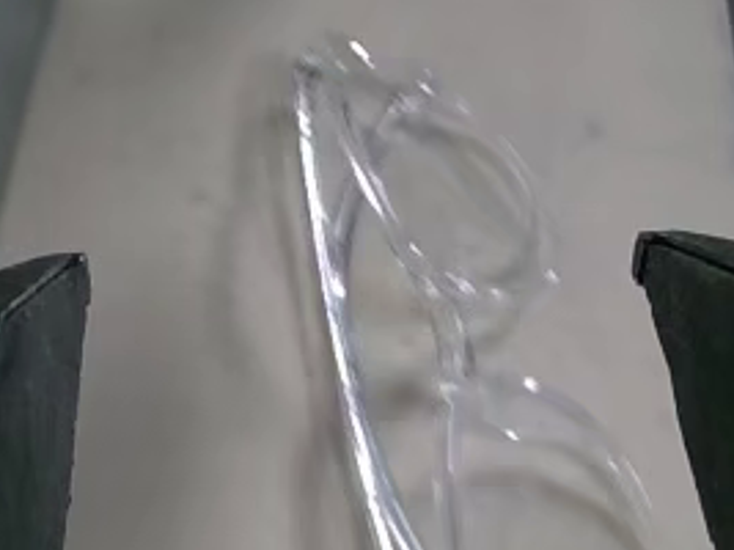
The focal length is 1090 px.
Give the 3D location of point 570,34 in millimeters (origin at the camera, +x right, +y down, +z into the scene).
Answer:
(42, -50, 226)

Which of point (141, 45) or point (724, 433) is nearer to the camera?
point (724, 433)

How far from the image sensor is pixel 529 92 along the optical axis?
21.8cm

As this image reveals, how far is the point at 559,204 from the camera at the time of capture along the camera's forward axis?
0.208 metres

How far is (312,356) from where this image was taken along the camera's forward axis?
18.7 cm

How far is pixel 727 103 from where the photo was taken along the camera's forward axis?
22.7 cm

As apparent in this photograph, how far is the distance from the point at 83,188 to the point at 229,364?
4.1 cm

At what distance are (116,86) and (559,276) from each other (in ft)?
0.289

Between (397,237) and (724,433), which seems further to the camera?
(397,237)

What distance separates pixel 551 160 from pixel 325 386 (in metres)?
0.064

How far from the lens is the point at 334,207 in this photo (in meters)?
0.199

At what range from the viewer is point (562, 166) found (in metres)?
0.211

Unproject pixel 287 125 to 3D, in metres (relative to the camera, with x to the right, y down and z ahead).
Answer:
(-0.015, -0.028, 0.205)

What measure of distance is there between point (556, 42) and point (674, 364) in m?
0.132

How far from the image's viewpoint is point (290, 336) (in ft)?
0.614

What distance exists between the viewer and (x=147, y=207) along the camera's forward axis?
0.191 metres

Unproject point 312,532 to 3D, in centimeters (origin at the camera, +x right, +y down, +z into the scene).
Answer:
(-0.9, 3.9, 17.4)

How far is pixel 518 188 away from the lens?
0.208 m

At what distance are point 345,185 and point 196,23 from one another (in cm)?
4.5

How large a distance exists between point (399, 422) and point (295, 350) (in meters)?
0.021

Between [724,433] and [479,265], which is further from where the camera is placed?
[479,265]
